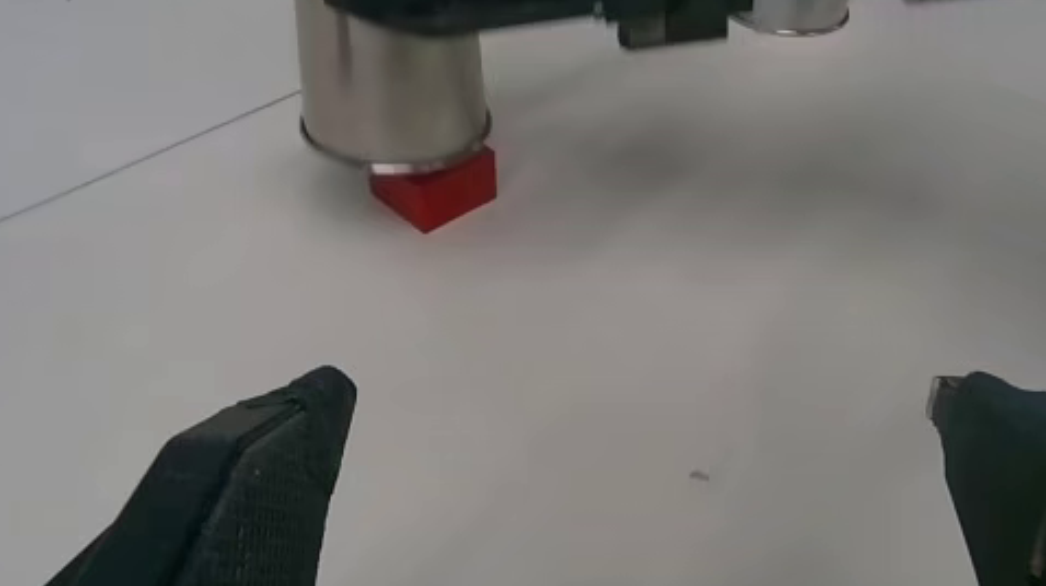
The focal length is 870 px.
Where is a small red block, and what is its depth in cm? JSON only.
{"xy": [434, 191], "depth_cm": 27.5}
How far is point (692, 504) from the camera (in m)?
0.203
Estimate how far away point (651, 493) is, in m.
0.207
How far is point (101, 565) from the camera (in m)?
0.063
